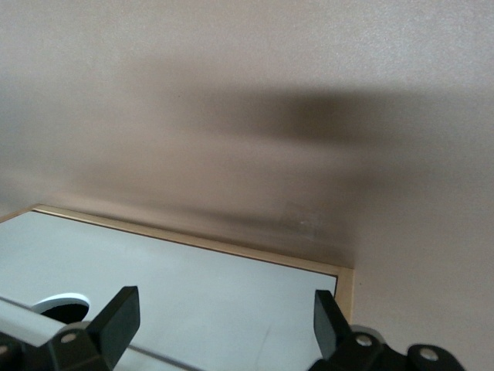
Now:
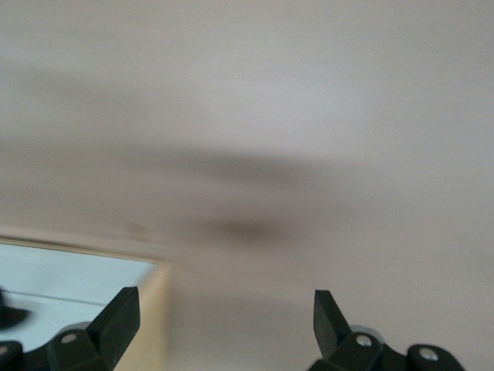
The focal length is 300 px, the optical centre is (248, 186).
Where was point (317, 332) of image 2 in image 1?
on the gripper
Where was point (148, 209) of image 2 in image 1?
[319, 175]
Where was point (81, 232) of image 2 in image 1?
[202, 213]
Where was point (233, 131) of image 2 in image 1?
out of view
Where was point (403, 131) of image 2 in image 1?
out of view
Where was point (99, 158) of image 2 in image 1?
[227, 84]
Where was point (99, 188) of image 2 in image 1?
[230, 140]
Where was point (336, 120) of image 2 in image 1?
out of view
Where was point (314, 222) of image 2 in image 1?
out of view
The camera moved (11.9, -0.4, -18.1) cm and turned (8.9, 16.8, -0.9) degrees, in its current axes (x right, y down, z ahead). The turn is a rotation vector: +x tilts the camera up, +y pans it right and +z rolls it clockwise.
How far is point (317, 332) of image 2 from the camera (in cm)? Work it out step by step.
Same point in image 1: it moves with the camera, so can't triangulate
Depth ≈ 13.9 cm
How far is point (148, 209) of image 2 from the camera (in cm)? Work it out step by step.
Same point in image 1: (319, 175)
Lens distortion: small
Corrected for the turn = (319, 175) rotated by (-8.9, -16.8, 0.9) degrees = (230, 222)
Shift in x = 230 - 148 = 82 px
Pixels from centre = 230 - 248 = -18 px
Depth = (focal length · move right - pixels from centre · move ahead) / shift = (300 · 11.9 - (-18) · (-18.1)) / 82 = (3570 - 325.8) / 82 = 3244.2 / 82 = 39.6 cm
